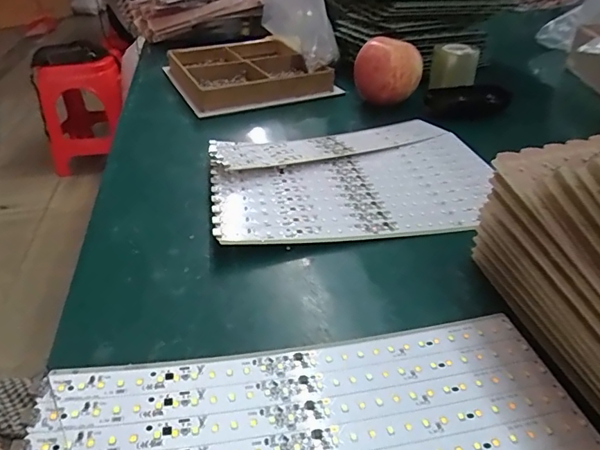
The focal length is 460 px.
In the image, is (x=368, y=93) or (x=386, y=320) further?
(x=368, y=93)

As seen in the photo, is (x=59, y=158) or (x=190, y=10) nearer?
(x=190, y=10)

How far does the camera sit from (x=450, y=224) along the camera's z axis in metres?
0.399

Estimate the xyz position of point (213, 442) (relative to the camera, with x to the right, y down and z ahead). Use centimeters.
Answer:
(-4.4, 11.1, 23.4)

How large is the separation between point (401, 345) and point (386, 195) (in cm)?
18.0

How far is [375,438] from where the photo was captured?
9.41 inches

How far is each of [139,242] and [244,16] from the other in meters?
0.661

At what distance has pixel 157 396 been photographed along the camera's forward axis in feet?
0.835

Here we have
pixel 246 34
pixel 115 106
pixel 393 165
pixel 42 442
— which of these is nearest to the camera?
pixel 42 442

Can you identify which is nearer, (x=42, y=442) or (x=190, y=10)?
(x=42, y=442)

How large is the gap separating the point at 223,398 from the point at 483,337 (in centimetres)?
16.6

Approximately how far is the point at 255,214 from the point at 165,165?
6.06 inches

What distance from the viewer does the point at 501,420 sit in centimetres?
24.7

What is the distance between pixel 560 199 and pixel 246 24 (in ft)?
2.565

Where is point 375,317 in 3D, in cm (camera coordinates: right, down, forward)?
(5.2, 6.3, 31.4)

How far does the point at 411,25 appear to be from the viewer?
67.8 centimetres

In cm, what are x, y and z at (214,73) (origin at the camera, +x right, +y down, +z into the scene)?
(-13.0, -23.0, 70.1)

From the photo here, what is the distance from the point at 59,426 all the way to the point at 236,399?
3.52 inches

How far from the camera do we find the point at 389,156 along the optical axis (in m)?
0.518

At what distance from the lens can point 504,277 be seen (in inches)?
12.52

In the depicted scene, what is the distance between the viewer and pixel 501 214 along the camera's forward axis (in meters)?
0.297

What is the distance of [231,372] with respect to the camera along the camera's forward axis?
0.888 feet

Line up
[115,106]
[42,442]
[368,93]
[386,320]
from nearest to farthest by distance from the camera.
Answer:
[42,442]
[386,320]
[368,93]
[115,106]
